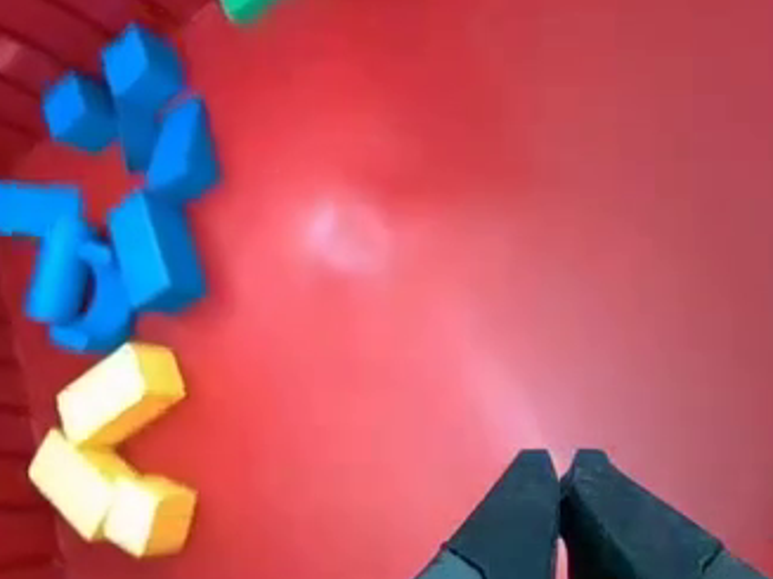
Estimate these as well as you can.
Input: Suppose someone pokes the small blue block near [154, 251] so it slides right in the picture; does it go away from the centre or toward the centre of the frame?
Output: Toward the centre
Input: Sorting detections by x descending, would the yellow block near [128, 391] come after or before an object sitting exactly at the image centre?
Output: After
